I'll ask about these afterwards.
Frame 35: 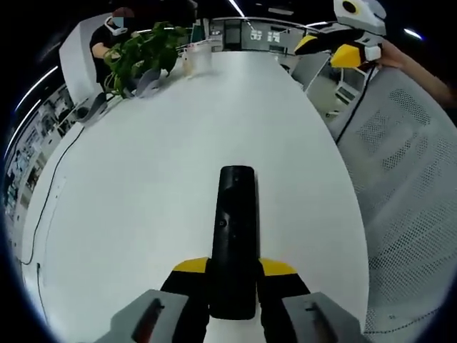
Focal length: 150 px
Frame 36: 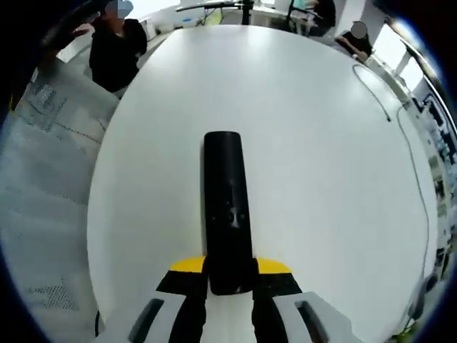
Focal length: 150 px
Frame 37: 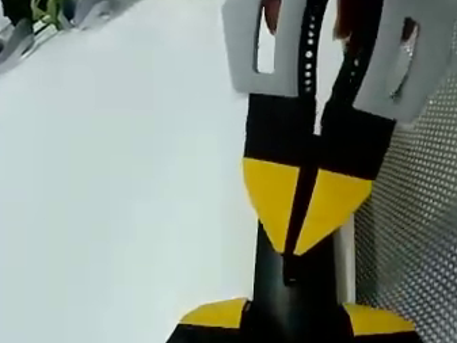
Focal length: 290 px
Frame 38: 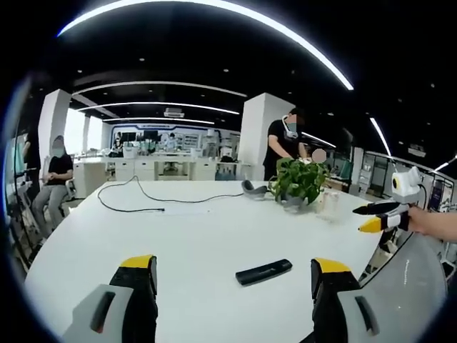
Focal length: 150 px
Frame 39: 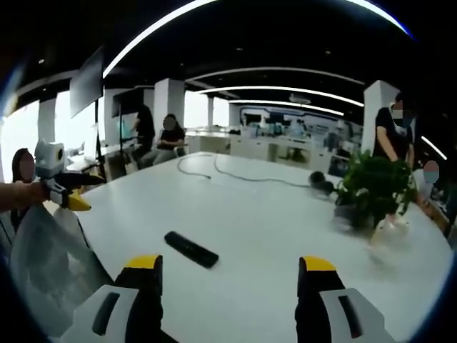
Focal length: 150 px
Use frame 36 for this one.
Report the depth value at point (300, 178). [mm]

147 millimetres

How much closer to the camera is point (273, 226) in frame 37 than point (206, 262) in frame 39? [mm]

170 millimetres

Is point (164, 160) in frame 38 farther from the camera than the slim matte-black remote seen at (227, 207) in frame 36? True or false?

true

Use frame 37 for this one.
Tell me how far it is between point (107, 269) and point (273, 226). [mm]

108 millimetres

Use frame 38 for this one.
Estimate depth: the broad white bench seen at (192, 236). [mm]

444 millimetres

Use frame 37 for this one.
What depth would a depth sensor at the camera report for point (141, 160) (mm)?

210 millimetres

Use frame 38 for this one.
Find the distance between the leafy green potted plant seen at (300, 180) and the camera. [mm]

783 millimetres

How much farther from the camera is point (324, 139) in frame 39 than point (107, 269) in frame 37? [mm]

2534 millimetres

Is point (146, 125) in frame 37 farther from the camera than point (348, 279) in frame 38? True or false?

true

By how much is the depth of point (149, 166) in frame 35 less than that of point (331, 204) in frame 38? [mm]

448 millimetres

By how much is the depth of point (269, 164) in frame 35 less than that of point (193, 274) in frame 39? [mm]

78 millimetres

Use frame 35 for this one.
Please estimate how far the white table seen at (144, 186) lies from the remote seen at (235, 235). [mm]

140 millimetres

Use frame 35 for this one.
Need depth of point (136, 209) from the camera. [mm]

153 millimetres

